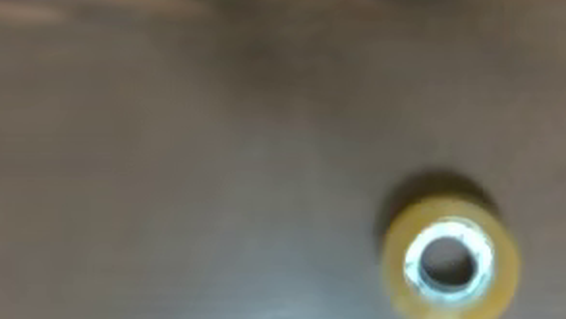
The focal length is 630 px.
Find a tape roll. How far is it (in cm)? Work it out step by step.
Position in the image: (460, 306)
Opposite edges: (383, 264), (520, 264)
Size in pixels = 520 - 383 = 137 px
Real size ~ 5.6 cm
Depth = focal length * real size / size in pixels = 630 * 5.6 / 137 = 25.8 cm
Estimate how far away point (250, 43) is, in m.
0.268
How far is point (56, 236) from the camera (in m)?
0.268
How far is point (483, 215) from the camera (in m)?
0.255
